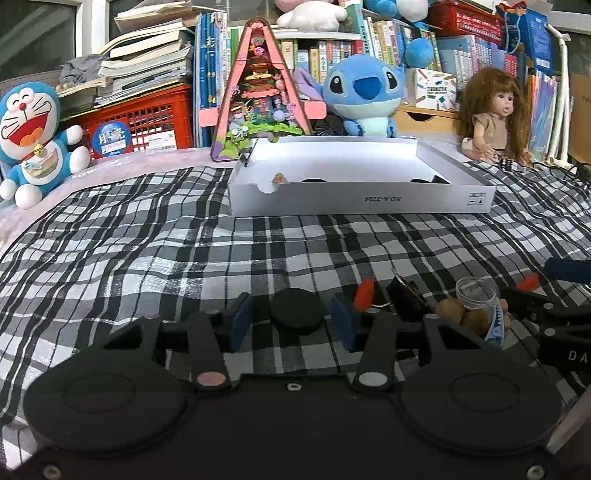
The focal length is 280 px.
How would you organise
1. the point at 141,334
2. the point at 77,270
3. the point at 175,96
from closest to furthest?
the point at 141,334, the point at 77,270, the point at 175,96

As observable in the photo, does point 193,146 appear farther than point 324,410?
Yes

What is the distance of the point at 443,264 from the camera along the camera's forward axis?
0.196 m

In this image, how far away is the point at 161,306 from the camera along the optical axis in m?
0.156

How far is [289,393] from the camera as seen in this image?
56mm

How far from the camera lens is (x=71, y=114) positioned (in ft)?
1.354

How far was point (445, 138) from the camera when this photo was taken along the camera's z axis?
55.1 cm

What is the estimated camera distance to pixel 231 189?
0.246 meters

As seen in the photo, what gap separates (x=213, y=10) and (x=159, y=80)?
8.76 inches

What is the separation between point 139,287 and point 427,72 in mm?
662

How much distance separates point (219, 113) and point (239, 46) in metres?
0.117

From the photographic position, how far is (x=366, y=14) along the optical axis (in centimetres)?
48.1

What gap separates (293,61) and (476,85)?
0.402m

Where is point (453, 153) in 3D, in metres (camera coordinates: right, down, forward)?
(0.344, -0.170, 0.505)

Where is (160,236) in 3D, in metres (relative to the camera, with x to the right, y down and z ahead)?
(-0.122, 0.004, 0.232)

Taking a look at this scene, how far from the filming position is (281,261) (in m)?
0.207

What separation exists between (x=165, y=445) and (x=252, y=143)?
43.6 centimetres

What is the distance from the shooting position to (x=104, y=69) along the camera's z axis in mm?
387

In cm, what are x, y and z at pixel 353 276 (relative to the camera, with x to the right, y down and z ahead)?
(4.2, 3.1, 18.9)

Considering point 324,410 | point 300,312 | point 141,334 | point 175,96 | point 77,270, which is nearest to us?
point 324,410

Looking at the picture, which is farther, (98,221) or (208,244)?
(98,221)

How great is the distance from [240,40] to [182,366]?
43.7 cm

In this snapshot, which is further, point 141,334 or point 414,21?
point 414,21
